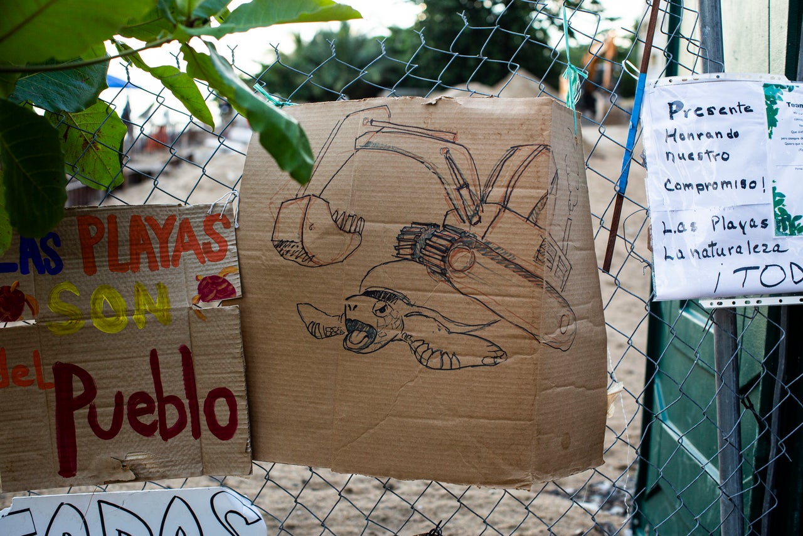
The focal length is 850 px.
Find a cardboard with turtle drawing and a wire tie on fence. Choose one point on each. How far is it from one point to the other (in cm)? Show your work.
Cardboard with turtle drawing: at (427, 294), depth: about 86.3 cm
Wire tie on fence: at (571, 76), depth: about 93.2 cm
Gap across the image: about 28.5 cm
Depth gap = 93.2 - 86.3 = 6.9 cm
Total distance = sqrt(gap across the image^2 + depth gap^2) = sqrt(28.5^2 + 6.9^2) = 29.3 cm
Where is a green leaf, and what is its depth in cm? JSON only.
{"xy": [255, 113], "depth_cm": 66.3}
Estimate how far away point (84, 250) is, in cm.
88.3
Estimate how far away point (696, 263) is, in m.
0.92
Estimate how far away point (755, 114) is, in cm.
92.8
